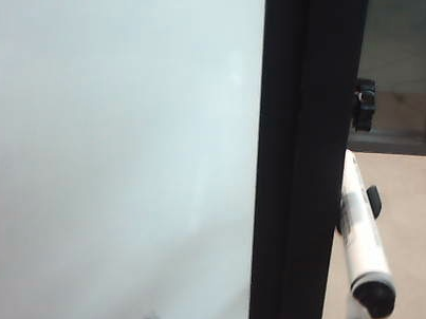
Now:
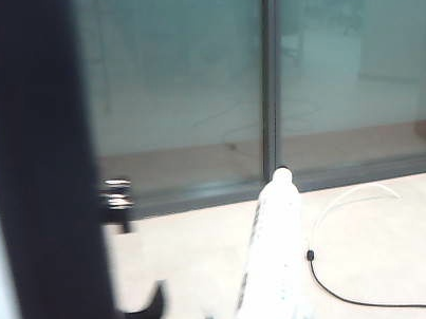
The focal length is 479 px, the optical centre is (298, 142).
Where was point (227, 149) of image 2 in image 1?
[395, 101]
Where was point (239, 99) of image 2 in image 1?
[417, 52]
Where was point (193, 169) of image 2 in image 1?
hidden
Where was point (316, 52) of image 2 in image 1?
out of view
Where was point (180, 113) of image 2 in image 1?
hidden
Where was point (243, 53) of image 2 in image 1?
out of view
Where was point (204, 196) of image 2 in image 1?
[364, 144]
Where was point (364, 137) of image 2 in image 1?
out of view
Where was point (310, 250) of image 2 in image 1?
out of view
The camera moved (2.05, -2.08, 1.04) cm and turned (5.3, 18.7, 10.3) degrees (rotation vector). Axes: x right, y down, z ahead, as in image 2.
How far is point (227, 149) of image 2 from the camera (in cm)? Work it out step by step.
Match in image 1: (395, 101)
Lens distortion: small
With the camera's turn undone = (395, 101) rotated by (-5.3, -18.7, -10.3) degrees = (233, 143)
Disparity in x = 233 − 227 = 6 px, too small to triangulate
Depth ≈ 195.2 cm
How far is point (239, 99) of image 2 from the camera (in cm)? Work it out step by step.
Match in image 1: (417, 52)
Lens distortion: small
With the camera's turn undone = (417, 52) rotated by (-5.3, -18.7, -10.3) degrees = (245, 94)
Disparity in x = 245 − 239 = 6 px, too small to triangulate
Depth ≈ 188.8 cm
